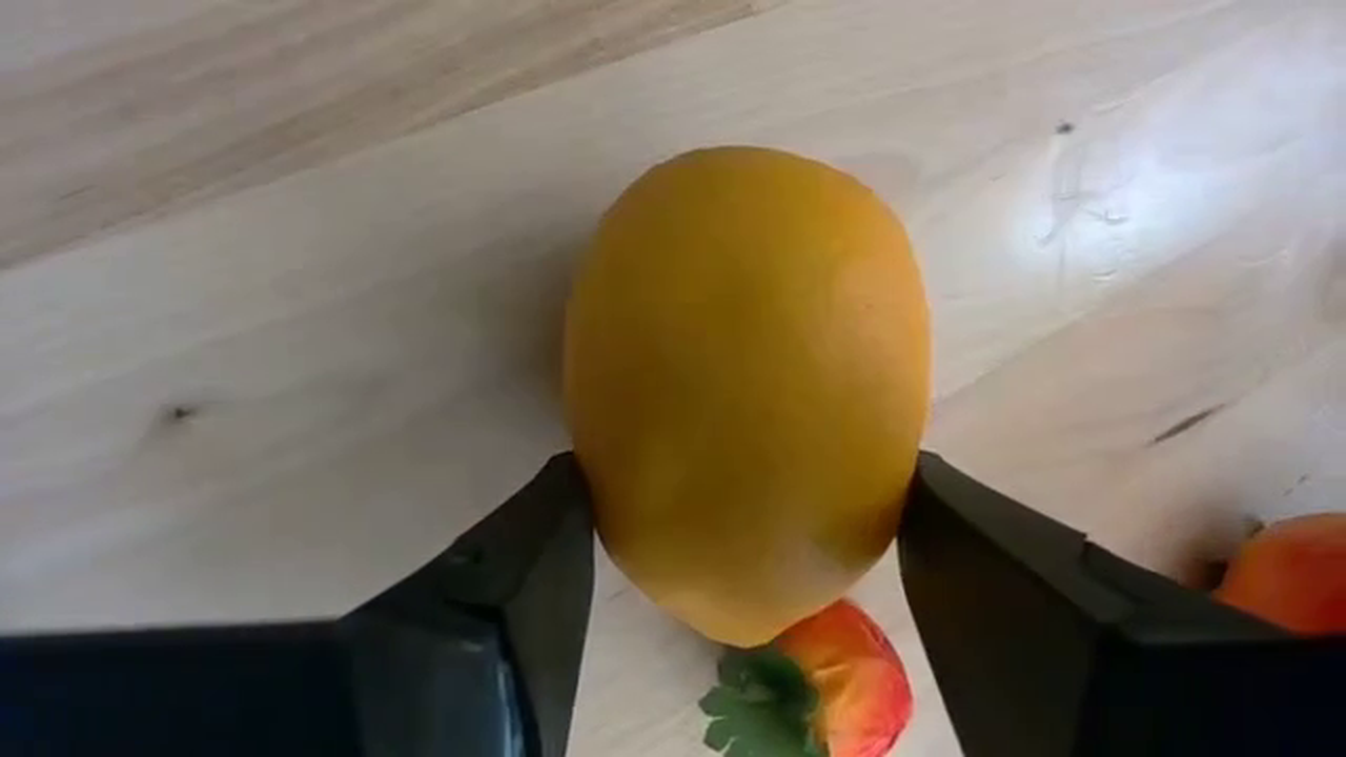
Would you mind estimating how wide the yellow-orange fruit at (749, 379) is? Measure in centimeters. The yellow-orange fruit at (749, 379): about 5.0 cm.
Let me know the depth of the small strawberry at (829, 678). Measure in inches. That's 4.8 in.
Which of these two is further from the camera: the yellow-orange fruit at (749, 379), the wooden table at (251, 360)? The wooden table is further away.
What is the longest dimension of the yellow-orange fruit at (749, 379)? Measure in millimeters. It measures roughly 71 mm.
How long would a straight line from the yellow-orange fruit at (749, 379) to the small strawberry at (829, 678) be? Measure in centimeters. Approximately 7.0 cm.
